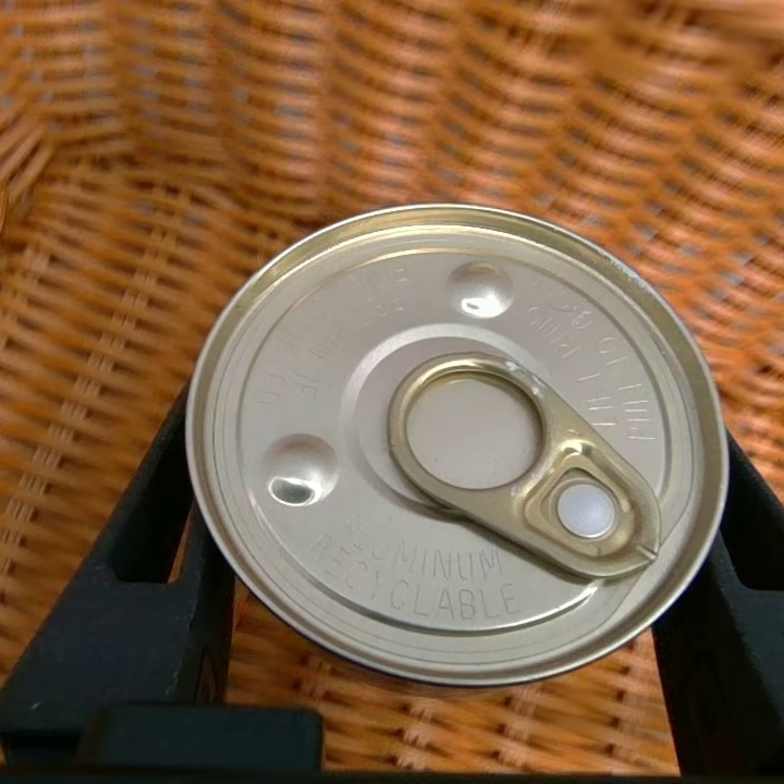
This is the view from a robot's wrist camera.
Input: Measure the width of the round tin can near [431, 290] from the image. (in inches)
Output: 2.6 in
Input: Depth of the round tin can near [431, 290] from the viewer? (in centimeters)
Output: 9.7 cm
